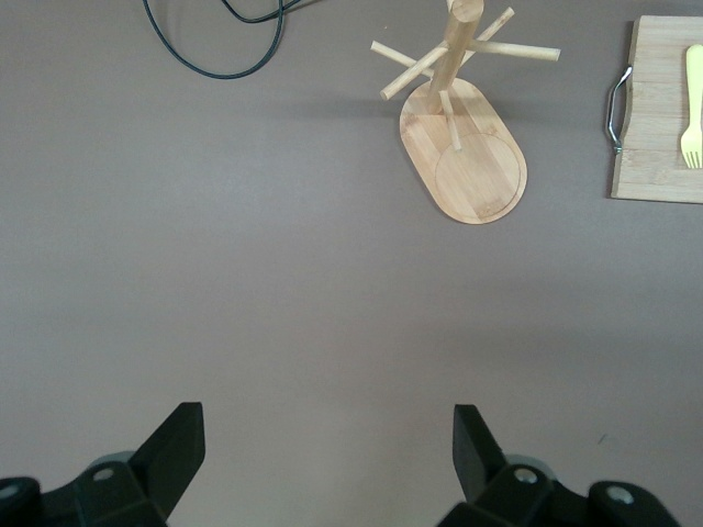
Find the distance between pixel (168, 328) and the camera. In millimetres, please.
In camera coordinates, pixel (168, 328) has a depth of 679 millimetres.
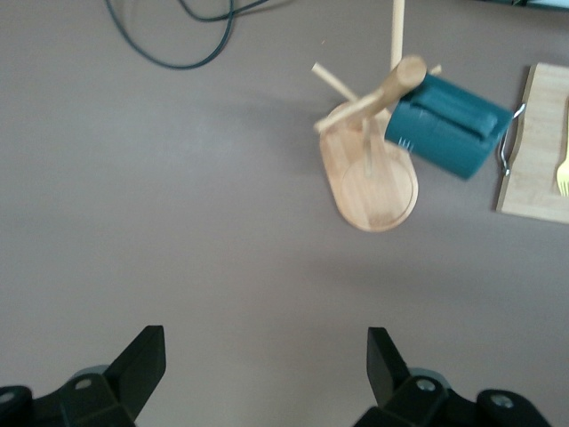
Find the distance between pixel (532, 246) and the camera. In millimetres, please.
In camera coordinates, pixel (532, 246) has a depth of 586 millimetres.
